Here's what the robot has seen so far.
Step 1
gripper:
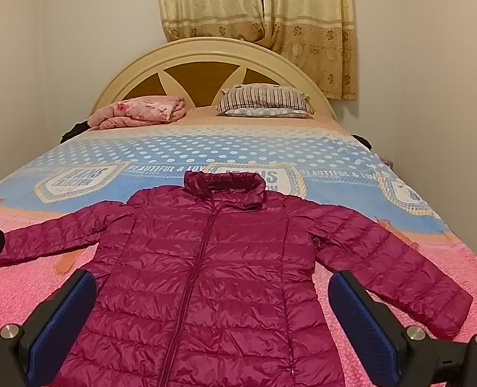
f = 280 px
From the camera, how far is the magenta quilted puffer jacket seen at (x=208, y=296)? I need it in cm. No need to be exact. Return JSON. {"result_cm": 40}
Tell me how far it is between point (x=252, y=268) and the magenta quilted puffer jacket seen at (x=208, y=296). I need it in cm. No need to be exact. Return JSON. {"result_cm": 9}
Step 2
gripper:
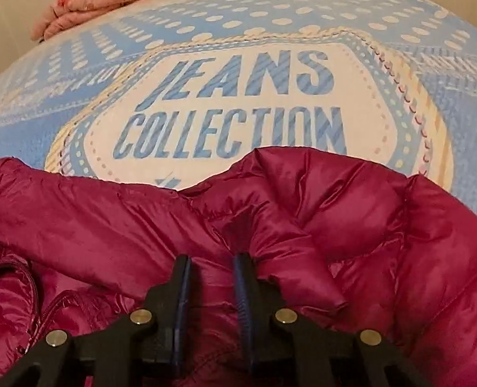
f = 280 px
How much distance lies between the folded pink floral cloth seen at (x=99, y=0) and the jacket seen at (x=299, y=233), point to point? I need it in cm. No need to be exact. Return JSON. {"result_cm": 112}
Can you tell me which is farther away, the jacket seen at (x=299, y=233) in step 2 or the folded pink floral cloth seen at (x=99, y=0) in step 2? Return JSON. {"result": "folded pink floral cloth"}
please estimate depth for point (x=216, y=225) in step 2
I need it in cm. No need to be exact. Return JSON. {"result_cm": 13}
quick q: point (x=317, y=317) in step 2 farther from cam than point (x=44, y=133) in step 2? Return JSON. {"result": false}
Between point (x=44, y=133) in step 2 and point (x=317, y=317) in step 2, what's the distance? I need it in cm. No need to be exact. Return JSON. {"result_cm": 30}
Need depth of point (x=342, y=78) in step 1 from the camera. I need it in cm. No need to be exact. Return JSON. {"result_cm": 184}
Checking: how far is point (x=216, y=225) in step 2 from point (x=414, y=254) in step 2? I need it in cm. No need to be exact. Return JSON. {"result_cm": 9}
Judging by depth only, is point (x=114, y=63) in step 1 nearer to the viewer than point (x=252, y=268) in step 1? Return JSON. {"result": false}
